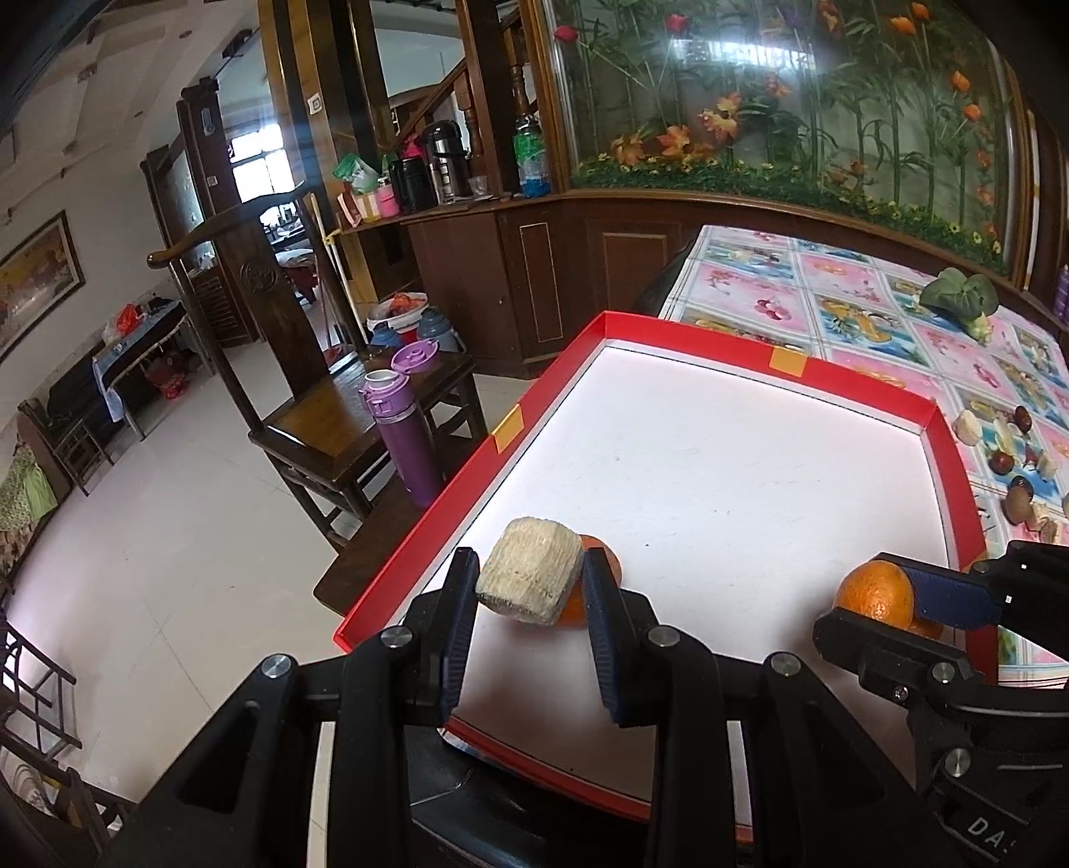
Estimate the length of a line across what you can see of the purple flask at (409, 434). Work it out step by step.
Physical size ≈ 6.0 cm
Opposite edges: (385, 445), (427, 426)
Apparent size = √((427 − 385)² + (445 − 426)²) = 46 px
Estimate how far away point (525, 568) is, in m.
0.11
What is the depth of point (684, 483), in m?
0.19
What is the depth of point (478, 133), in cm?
120.6
